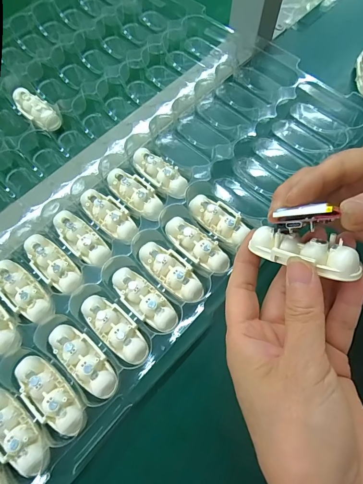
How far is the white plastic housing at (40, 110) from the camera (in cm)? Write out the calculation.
Edge pixels: (12, 94), (60, 127)
Actual span ≈ 6.0 cm
Apparent span = √((60 - 12)² + (127 - 94)²) = 58 px
Focal length ≈ 320 px
Distance = focal length · actual span / apparent span = 320 · 6.0 / 58 = 33.1 cm
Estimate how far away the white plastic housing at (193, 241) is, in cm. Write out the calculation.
Edge pixels: (166, 223), (228, 270)
Actual span ≈ 6.5 cm
Apparent span = √((228 - 166)² + (270 - 223)²) = 78 px
Distance = focal length · actual span / apparent span = 320 · 6.5 / 78 = 26.7 cm
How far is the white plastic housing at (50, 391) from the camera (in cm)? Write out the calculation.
Edge pixels: (20, 361), (78, 433)
Actual span ≈ 6.4 cm
Apparent span = √((78 - 20)² + (433 - 361)²) = 92 px
Distance = focal length · actual span / apparent span = 320 · 6.4 / 92 = 22.3 cm
